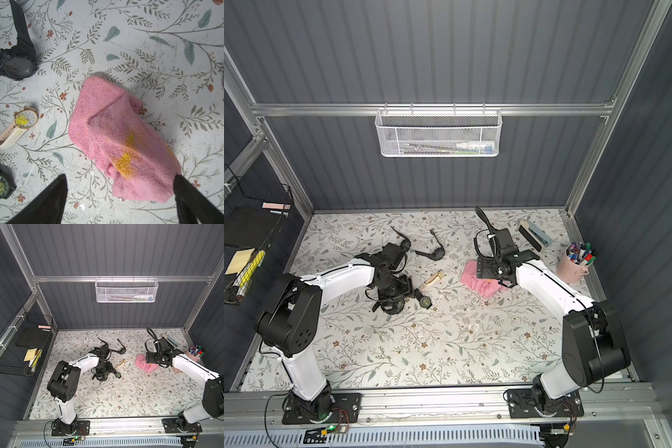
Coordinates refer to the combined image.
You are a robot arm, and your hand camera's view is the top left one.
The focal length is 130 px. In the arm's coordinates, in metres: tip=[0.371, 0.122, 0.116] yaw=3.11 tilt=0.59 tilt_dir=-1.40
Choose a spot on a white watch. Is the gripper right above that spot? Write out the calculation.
White watch: pixel (26, 118)
Where the gripper would land: (128, 164)
Offset right in the image ≈ -0.177 m
Offset up in the image ≈ 0.048 m
Image right, in the arm's axes = (cos(yaw), sin(yaw)) = (cos(3.11), sin(3.11)) = (-1.000, 0.032)
Image up, in the arm's axes = (-sin(yaw), cos(yaw)) = (-0.032, -1.000)
Move = offset right · image right + offset up · image up = -0.177 · (-1.000, 0.032) + 0.048 · (-0.032, -1.000) = (0.175, -0.054) m
New position = tip + move = (0.371, 0.122) + (0.175, -0.054) = (0.546, 0.068) m
Length of the move = √(0.175² + (-0.054)²) = 0.183 m
Lined up (within 0.02 m)? 0.183 ≥ 0.02, so no
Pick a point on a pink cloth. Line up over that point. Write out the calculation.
Pink cloth: pixel (119, 139)
Where the gripper would land: (128, 164)
Offset right in the image ≈ -0.012 m
Offset up in the image ≈ 0.025 m
Image right, in the arm's axes = (cos(yaw), sin(yaw)) = (cos(3.11), sin(3.11)) = (-1.000, 0.032)
Image up, in the arm's axes = (-sin(yaw), cos(yaw)) = (-0.032, -1.000)
Move = offset right · image right + offset up · image up = -0.012 · (-1.000, 0.032) + 0.025 · (-0.032, -1.000) = (0.011, -0.025) m
New position = tip + move = (0.371, 0.122) + (0.011, -0.025) = (0.382, 0.097) m
Length of the move = √(0.011² + (-0.025)²) = 0.027 m
Lined up before moving (within 0.02 m)? 0.027 ≥ 0.02, so no
